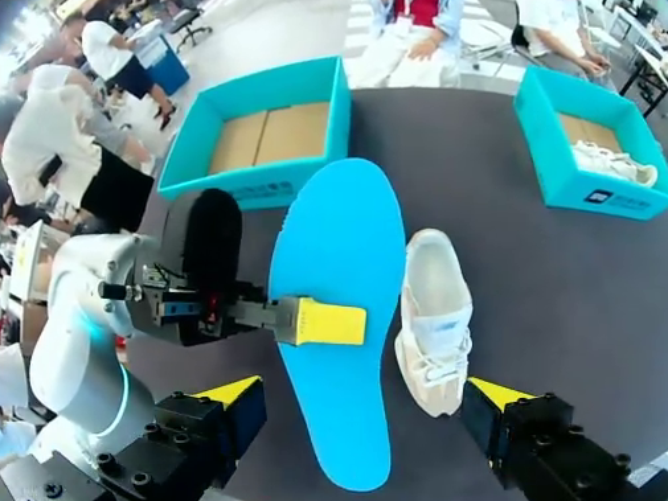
Say whether the insole seen at (348, 399) sits closer to the lens than the shoe seen at (435, 306) does. (yes/no)
Yes
Compared with the point at (349, 357), is the point at (378, 124) farther from the camera? (yes/no)
Yes
The point at (353, 46) farther than the point at (311, 221) by?
168.1 cm
